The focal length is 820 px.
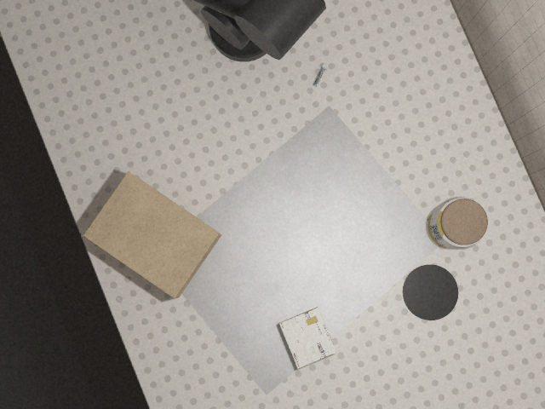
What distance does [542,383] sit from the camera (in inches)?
58.83

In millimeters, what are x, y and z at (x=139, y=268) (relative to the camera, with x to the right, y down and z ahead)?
(-234, 113, 1435)

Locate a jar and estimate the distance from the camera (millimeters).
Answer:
(456, 223), 1387 millimeters

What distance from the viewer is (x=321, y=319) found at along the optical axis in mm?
1472

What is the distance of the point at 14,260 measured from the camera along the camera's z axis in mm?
1613

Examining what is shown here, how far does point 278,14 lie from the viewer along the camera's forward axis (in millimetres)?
1232

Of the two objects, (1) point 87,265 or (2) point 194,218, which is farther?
(1) point 87,265

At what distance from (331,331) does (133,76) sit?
1.982 ft

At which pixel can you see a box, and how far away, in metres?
[307, 337], 1.469 metres

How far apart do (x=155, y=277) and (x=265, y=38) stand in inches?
18.38

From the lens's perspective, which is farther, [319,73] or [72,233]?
[72,233]

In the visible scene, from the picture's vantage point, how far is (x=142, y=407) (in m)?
2.22

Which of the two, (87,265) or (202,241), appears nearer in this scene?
(202,241)

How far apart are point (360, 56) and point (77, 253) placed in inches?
40.84

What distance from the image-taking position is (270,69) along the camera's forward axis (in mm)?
1544

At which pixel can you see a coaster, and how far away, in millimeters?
[430, 292], 1504 millimeters

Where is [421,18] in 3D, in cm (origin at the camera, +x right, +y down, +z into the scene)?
(28.5, -35.4, 155.4)

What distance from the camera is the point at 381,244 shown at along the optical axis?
151.4 centimetres

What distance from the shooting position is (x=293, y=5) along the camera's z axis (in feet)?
4.06

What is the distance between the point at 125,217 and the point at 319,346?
41.6cm
